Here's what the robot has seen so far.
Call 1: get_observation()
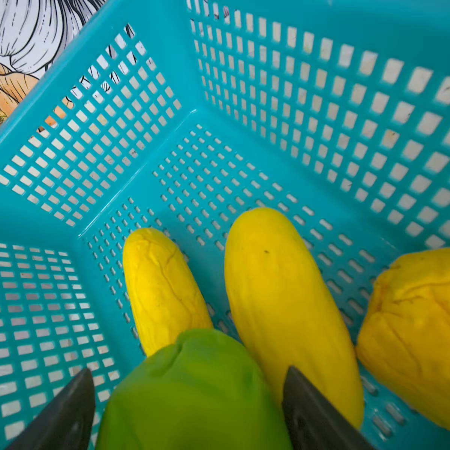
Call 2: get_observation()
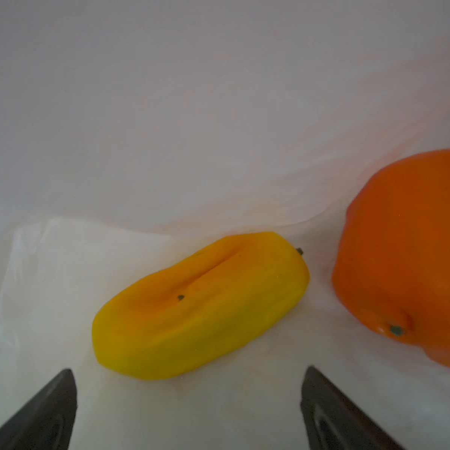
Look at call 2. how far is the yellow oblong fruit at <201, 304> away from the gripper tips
~1.6 inches
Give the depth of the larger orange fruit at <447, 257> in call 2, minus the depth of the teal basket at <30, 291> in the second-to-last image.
-4.5 inches
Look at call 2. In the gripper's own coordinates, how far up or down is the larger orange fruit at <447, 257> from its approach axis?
Up: 1.8 inches
